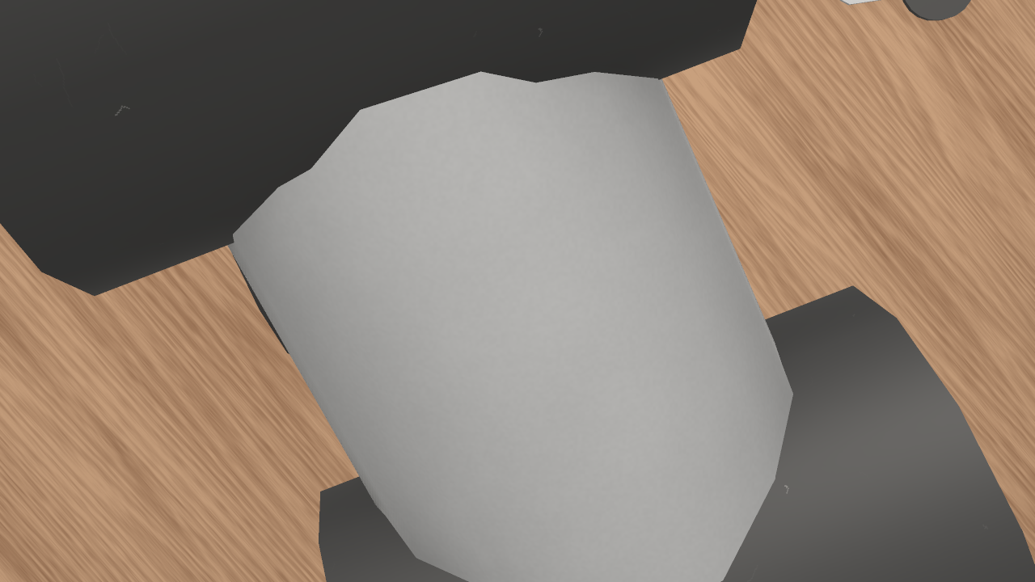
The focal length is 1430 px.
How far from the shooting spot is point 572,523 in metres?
0.20

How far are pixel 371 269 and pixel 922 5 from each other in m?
0.40

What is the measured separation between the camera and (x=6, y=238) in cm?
52.6

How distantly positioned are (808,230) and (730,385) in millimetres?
342

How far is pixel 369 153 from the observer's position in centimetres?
18.2

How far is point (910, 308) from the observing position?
0.54 meters

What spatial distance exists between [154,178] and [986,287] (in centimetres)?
42.9

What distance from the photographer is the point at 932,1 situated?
53.2cm

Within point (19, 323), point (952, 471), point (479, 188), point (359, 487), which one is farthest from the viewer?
point (19, 323)

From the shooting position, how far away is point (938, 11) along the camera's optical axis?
533 mm

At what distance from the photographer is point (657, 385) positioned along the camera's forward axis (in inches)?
7.88

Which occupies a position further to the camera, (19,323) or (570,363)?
(19,323)

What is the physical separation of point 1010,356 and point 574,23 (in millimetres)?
412

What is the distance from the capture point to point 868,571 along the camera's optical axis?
0.21 m

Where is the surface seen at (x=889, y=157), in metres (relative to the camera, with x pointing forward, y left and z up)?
(0.538, -0.140, 0.050)

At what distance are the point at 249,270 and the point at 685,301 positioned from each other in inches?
2.48

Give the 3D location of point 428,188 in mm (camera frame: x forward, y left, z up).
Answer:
(184, 12, 13)

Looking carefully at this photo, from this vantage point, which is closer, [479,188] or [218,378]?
[479,188]

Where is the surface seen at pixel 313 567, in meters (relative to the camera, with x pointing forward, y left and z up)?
(0.539, 0.077, -0.104)

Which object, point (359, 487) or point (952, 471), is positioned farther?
point (359, 487)

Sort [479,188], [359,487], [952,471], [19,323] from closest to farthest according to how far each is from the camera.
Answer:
1. [479,188]
2. [952,471]
3. [359,487]
4. [19,323]

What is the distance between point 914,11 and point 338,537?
1.248 ft

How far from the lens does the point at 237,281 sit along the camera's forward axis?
53.1 centimetres
